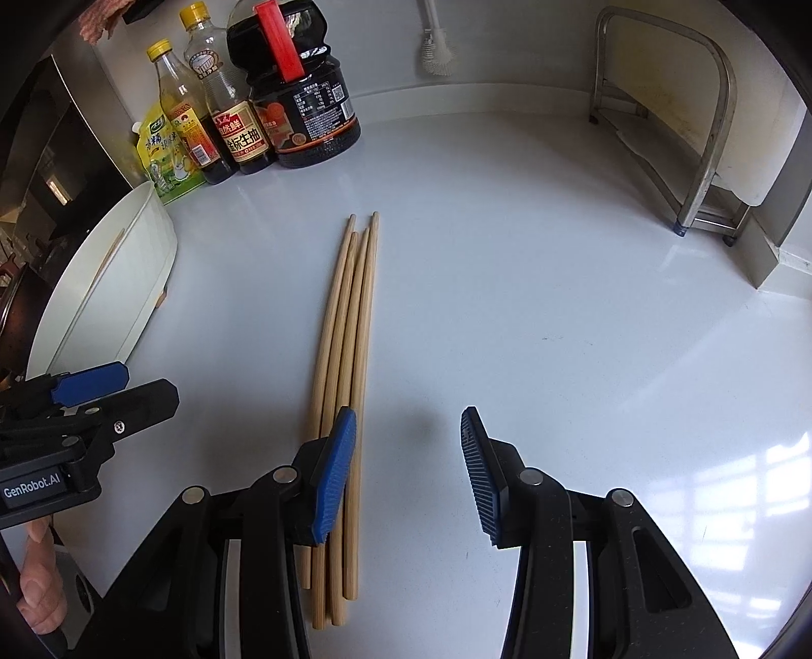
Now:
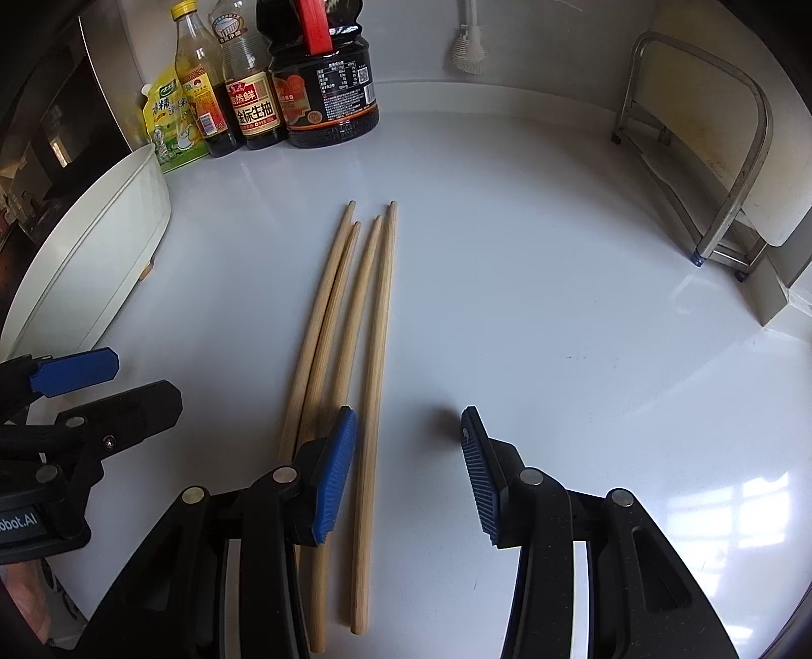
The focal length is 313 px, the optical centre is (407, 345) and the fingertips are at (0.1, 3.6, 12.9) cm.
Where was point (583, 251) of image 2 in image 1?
[559, 238]
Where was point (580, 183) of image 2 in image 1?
[555, 170]
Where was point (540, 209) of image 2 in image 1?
[515, 202]
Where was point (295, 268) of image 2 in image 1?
[300, 284]
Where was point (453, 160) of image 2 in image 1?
[431, 164]
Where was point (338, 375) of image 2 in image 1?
[340, 378]
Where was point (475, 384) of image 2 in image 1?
[463, 380]
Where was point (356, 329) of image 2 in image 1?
[351, 334]
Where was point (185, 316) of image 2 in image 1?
[201, 336]
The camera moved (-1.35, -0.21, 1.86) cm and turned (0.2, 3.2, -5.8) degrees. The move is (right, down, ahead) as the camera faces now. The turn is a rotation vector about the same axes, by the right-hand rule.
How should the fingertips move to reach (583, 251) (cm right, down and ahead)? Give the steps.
Match in image 1: (559, 238)
Lens distortion: too large to triangulate
Depth ≈ 16.9 cm
Right of the camera ≈ 11.1 cm
Down from the camera ≈ -6.0 cm
Offset = (right, down, depth) - fingertips = (11.1, -6.0, 16.9) - (0.1, 3.6, 12.9) = (11.0, -9.6, 4.0) cm
Between the fingers? no
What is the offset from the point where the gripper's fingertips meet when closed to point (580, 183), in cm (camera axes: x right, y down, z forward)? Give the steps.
Match in image 1: (555, 170)
Lens distortion: too large to triangulate
Depth ≈ 20.6 cm
Right of the camera ≈ 14.4 cm
Down from the camera ≈ -13.5 cm
Offset = (right, down, depth) - fingertips = (14.4, -13.5, 20.6) - (0.1, 3.6, 12.9) = (14.3, -17.1, 7.7) cm
Between the fingers? no
